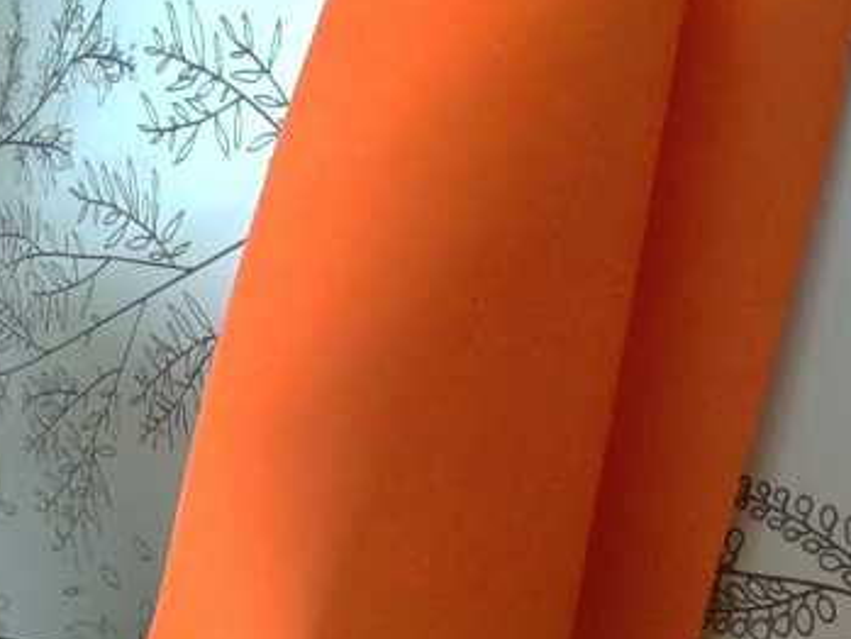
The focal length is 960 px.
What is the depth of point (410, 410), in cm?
8.7
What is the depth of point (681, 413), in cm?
8.7
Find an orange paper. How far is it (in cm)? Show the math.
Location: (405, 445)
Edges: (224, 324), (734, 466)
Size in pixels = sqrt((734 - 224)^2 + (466 - 324)^2) = 529 px
Physical size ≈ 5.2 cm
Depth = focal length * physical size / size in pixels = 960 * 5.2 / 529 = 9.4 cm
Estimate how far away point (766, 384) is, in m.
0.09
